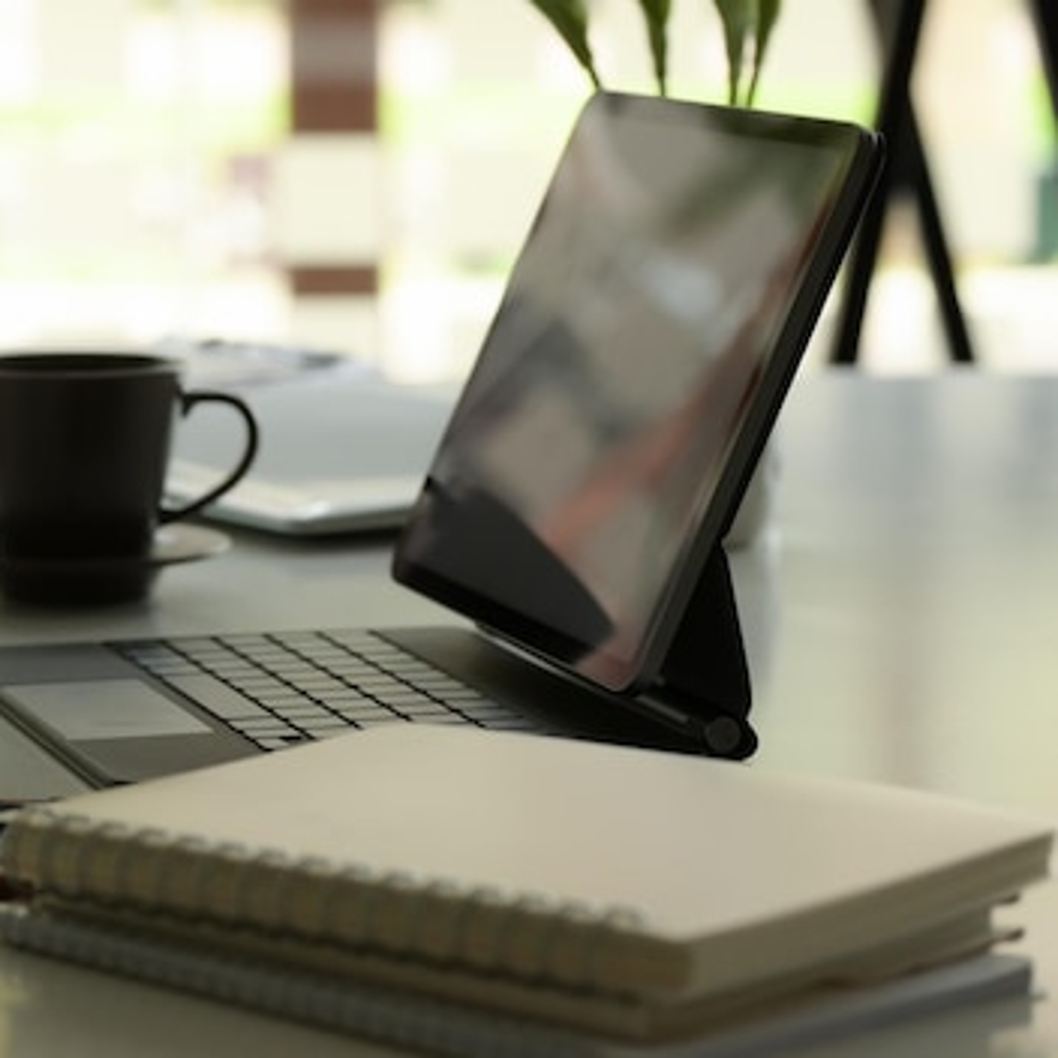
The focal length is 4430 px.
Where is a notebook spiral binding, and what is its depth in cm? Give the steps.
Pixel: (314, 897)
Opposite edges: (1, 849), (632, 933)
Apparent size = sqrt((632 - 1)**2 + (933 - 849)**2) = 637 px
Actual size ~ 15.9 cm
Distance = focal length * actual size / apparent size = 4430 * 15.9 / 637 = 110.6 cm
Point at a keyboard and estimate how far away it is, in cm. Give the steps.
Pixel: (314, 683)
Opposite edges: (112, 647), (548, 728)
Apparent size = sqrt((548 - 112)**2 + (728 - 647)**2) = 443 px
Actual size ~ 14.6 cm
Distance = focal length * actual size / apparent size = 4430 * 14.6 / 443 = 146.0 cm
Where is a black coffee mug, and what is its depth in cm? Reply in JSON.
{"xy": [82, 449], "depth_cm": 162.9}
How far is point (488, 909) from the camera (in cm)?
107.9
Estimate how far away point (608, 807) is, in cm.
115.4
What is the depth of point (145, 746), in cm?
135.4
